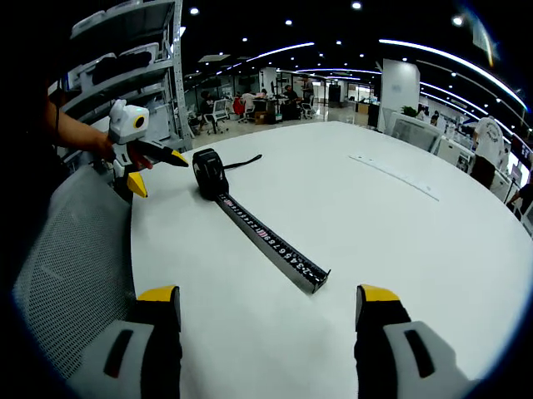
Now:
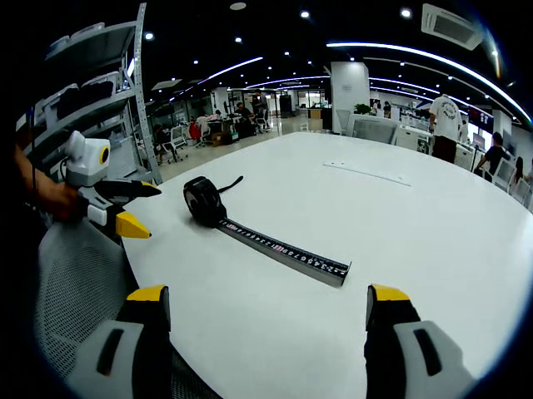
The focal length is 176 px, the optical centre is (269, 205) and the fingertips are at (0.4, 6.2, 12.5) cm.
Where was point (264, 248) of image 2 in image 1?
[249, 230]
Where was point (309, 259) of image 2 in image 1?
[288, 253]
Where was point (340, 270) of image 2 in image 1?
[316, 275]
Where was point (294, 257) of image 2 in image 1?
[273, 247]
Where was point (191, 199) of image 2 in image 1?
[196, 169]
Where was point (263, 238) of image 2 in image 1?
[252, 219]
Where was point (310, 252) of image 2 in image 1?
[292, 246]
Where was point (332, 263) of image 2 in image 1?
[311, 264]
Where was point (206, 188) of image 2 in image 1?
[210, 160]
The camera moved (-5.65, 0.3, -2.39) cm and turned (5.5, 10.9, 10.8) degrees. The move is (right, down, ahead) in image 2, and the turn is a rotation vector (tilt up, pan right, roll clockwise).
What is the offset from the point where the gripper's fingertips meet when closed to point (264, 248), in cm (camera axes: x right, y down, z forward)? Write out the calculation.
Match in image 1: (249, 230)
Lens distortion: small
With the camera's turn undone = (249, 230) rotated by (-5.5, -10.9, -10.8) degrees = (220, 256)
Disparity in x = 220 - 264 = -44 px
Pixels from centre = 220 - 269 = -49 px
Depth = (focal length * move right - pixels from centre * move ahead) / disparity = (176 * (-5.65) - (-49) * (-2.39)) / (-44) = (-994.4 - 117.11) / (-44) = -1111.51 / (-44) = 25.3 cm
Right of the camera = (x - centre x) * depth / focal length = (264 - 269) * 25.3 / 176 = -0.7 cm
Down from the camera = (y - centre y) * depth / focal length = (248 - 205) * 25.3 / 176 = 6.2 cm
From the fingertips = (right, down, depth) - fingertips = (-0.7, 6.2, 25.3) - (0.4, 6.2, 12.5) = (-1.1, 0.0, 12.8) cm
Would closing now pinch that exact spot? no
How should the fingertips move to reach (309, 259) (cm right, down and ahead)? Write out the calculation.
Match in image 1: (288, 253)
Lens distortion: small
With the camera's turn undone = (288, 253) rotated by (-5.5, -10.9, -10.8) degrees = (265, 270)
Disparity in x = 265 - 309 = -44 px
Pixels from centre = 265 - 269 = -4 px
Depth = (focal length * move right - pixels from centre * move ahead) / disparity = (176 * (-5.65) - (-4) * (-2.39)) / (-44) = (-994.4 - 9.56) / (-44) = -1003.96 / (-44) = 22.8 cm
Right of the camera ~ 5.4 cm
Down from the camera ~ 7.4 cm
From the fingertips = (right, down, depth) - fingertips = (5.4, 7.4, 22.8) - (0.4, 6.2, 12.5) = (5.0, 1.2, 10.3) cm
Would closing now pinch that exact spot? no
